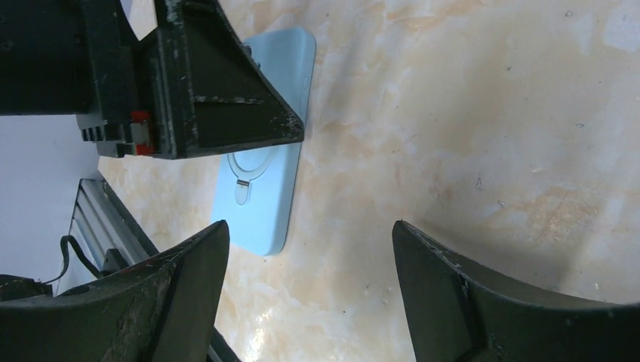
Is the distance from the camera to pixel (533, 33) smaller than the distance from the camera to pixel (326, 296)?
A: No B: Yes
B
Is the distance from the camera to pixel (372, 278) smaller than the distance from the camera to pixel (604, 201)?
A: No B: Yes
A
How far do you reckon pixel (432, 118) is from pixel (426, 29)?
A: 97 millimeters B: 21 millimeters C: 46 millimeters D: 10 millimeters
C
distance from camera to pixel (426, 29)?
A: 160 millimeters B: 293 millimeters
A
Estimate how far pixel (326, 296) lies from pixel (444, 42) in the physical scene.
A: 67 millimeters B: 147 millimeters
B
